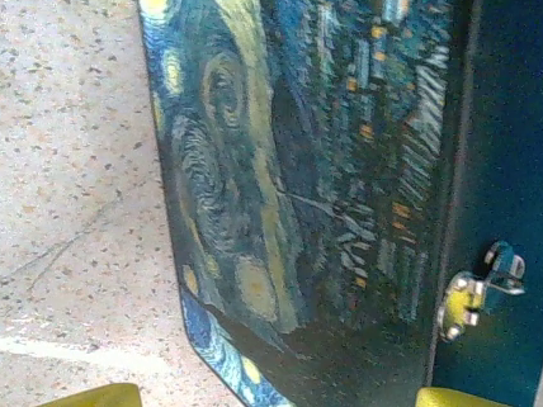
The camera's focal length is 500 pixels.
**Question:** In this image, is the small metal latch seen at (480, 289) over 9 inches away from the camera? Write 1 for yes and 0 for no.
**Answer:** 0

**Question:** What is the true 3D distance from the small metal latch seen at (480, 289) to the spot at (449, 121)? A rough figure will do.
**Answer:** around 2 inches

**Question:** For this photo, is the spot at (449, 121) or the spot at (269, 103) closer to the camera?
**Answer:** the spot at (449, 121)

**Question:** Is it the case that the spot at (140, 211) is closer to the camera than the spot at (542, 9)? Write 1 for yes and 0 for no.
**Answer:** 0

